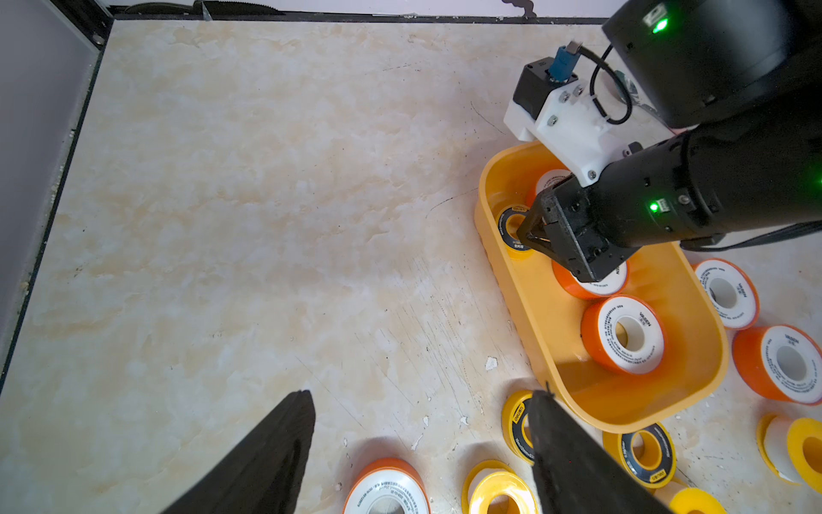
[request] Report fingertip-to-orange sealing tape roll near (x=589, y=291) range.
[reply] 25.8 cm
